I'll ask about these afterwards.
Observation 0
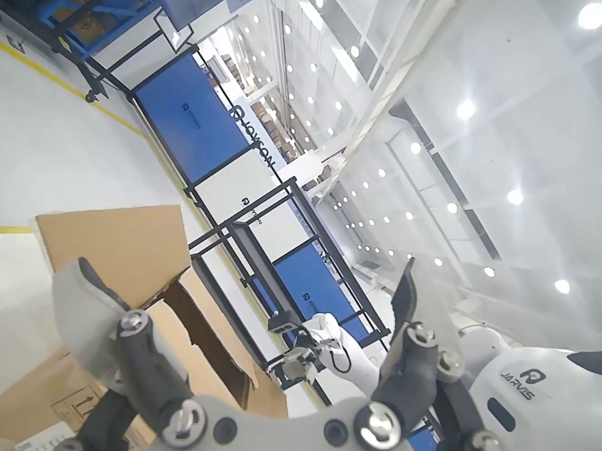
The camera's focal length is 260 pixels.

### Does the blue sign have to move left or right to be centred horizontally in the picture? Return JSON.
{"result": "right"}

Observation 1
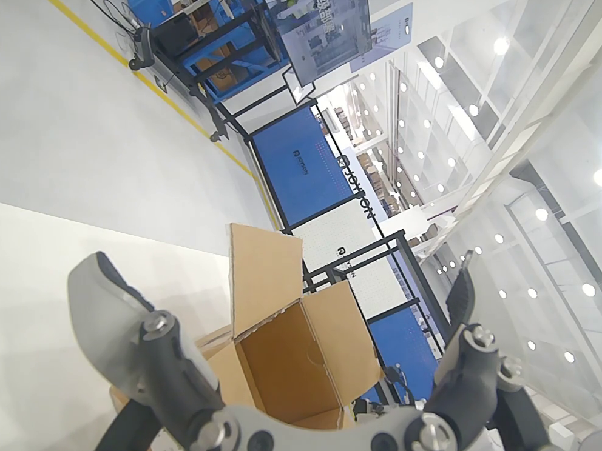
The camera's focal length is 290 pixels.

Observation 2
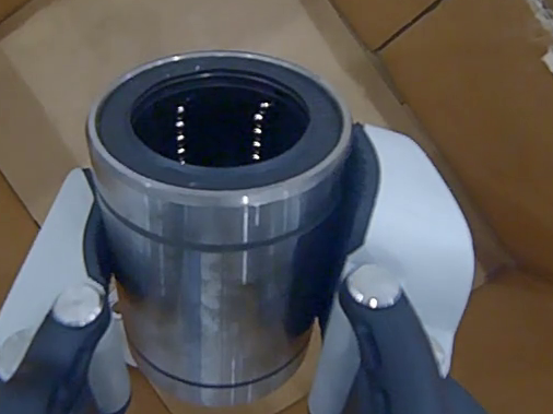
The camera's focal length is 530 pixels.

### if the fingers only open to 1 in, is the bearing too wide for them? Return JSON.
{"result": true}

